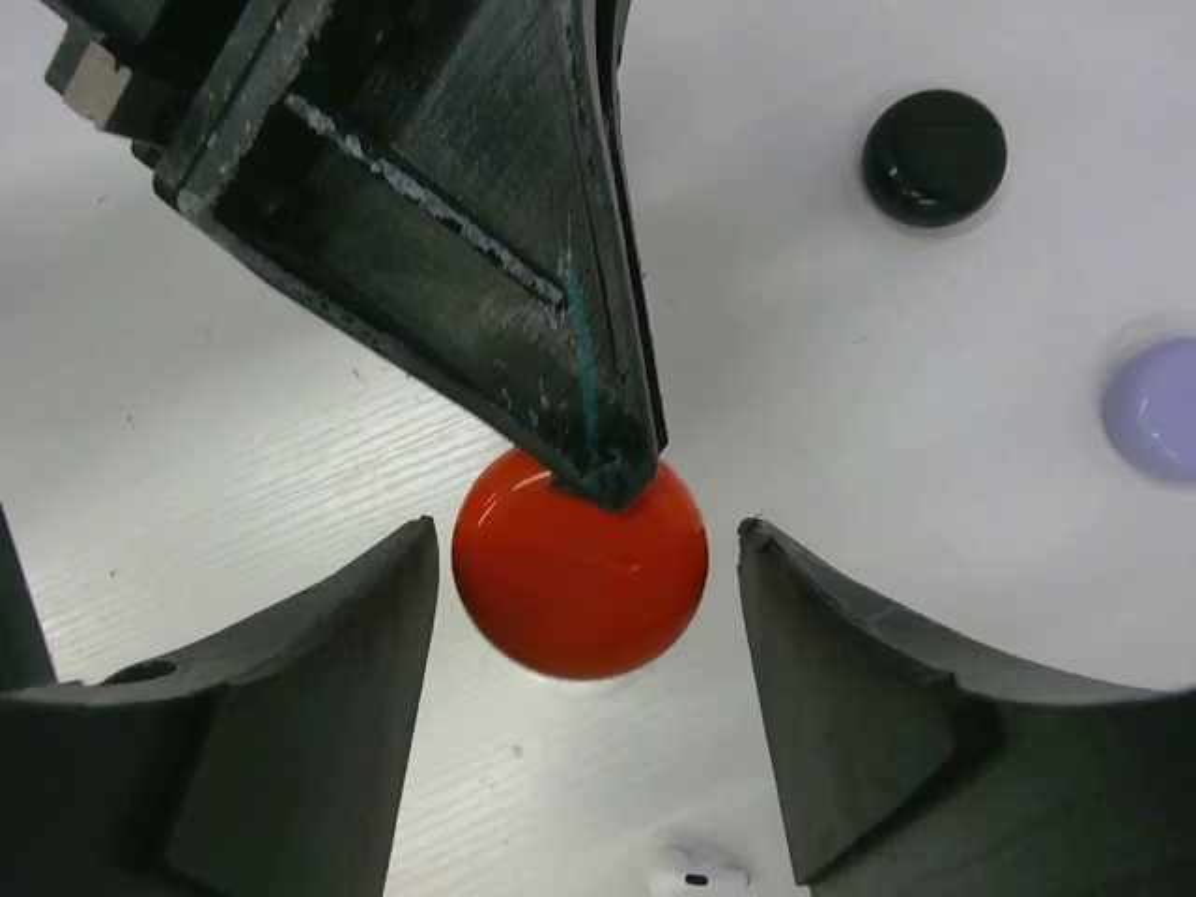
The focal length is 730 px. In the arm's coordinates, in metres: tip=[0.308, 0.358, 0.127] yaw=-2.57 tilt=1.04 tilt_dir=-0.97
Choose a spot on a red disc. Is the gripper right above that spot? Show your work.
Red disc: pixel (580, 589)
Where the gripper would land: (589, 533)
Gap right in the picture ≈ 0.000 m
Gap up in the picture ≈ -0.011 m
Picture right, in the arm's axes = (cos(yaw), sin(yaw)) = (cos(-2.57), sin(-2.57)) = (-0.841, -0.541)
Picture up, in the arm's axes = (-sin(yaw), cos(yaw)) = (0.541, -0.841)
Move = gap right × picture right + gap up × picture up = 0.000 × (-0.841, -0.541) + (-0.011) × (0.541, -0.841) = (-0.006, 0.009) m
New position = tip + move = (0.308, 0.358) + (-0.006, 0.009) = (0.302, 0.367) m
Length of the move = √((-0.006)² + 0.009²) = 0.011 m
Lined up (within 0.02 m)? 0.011 < 0.02, so yes
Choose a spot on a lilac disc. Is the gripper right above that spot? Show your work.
Lilac disc: pixel (1152, 391)
Where the gripper would land: (589, 533)
Gap right in the picture ≈ 0.183 m
Gap up in the picture ≈ 0.049 m
Picture right, in the arm's axes = (cos(yaw), sin(yaw)) = (cos(-2.57), sin(-2.57)) = (-0.841, -0.541)
Picture up, in the arm's axes = (-sin(yaw), cos(yaw)) = (0.541, -0.841)
Move = gap right × picture right + gap up × picture up = 0.183 × (-0.841, -0.541) + 0.049 × (0.541, -0.841) = (-0.127, -0.140) m
New position = tip + move = (0.308, 0.358) + (-0.127, -0.140) = (0.181, 0.218) m
Length of the move = √((-0.127)² + (-0.140)²) = 0.189 m
Lined up (within 0.02 m)? 0.189 ≥ 0.02, so no
